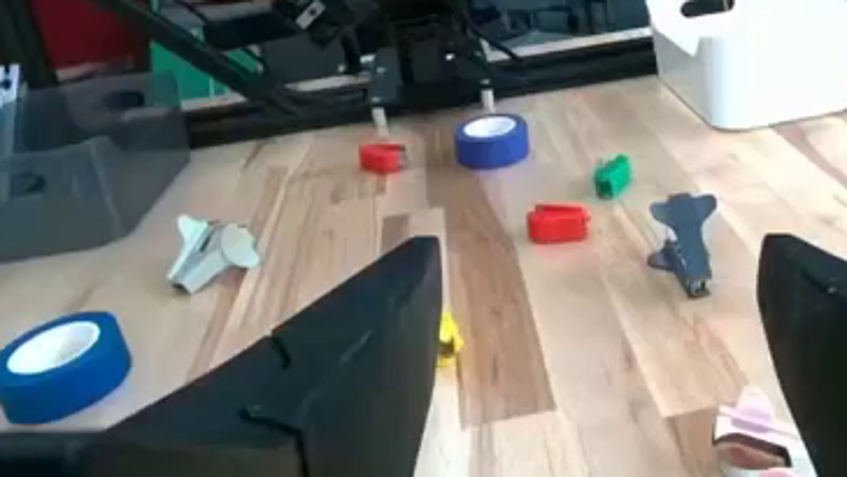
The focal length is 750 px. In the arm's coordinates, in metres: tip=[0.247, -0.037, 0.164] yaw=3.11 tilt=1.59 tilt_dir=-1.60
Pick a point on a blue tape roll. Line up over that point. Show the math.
Blue tape roll: pixel (63, 366)
Where the gripper would land: below the picture
Gap right in the picture ≈ -0.271 m
Gap up in the picture ≈ 0.216 m
Picture right, in the arm's axes = (cos(yaw), sin(yaw)) = (cos(3.11), sin(3.11)) = (-1.000, 0.032)
Picture up, in the arm's axes = (-sin(yaw), cos(yaw)) = (-0.032, -1.000)
Move = gap right × picture right + gap up × picture up = -0.271 × (-1.000, 0.032) + 0.216 × (-0.032, -1.000) = (0.264, -0.225) m
Goal = tip + move = (0.247, -0.037) + (0.264, -0.225) = (0.511, -0.262) m
Distance to move = √(0.264² + (-0.225)²) = 0.347 m
Lined up before the move (within 0.02 m)? 0.347 ≥ 0.02, so no
